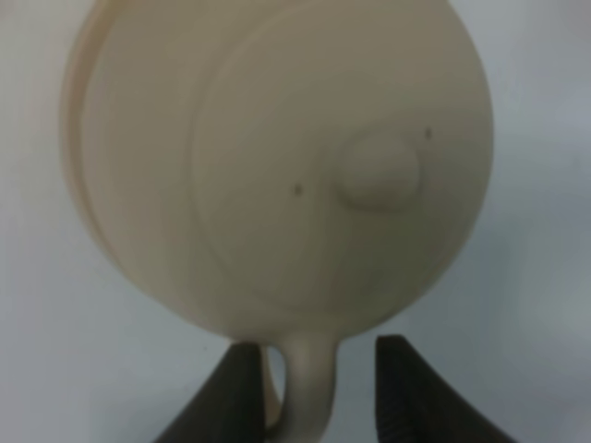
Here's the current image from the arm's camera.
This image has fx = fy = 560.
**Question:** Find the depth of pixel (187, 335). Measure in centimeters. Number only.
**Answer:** 17.4

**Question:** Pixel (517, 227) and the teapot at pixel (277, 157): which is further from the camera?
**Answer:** pixel (517, 227)

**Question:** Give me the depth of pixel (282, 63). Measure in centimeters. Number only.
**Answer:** 11.8

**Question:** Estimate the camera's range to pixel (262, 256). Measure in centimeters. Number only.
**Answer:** 11.9

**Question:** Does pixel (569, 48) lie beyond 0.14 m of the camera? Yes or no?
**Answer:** Yes.

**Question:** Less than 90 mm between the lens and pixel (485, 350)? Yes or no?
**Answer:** No.

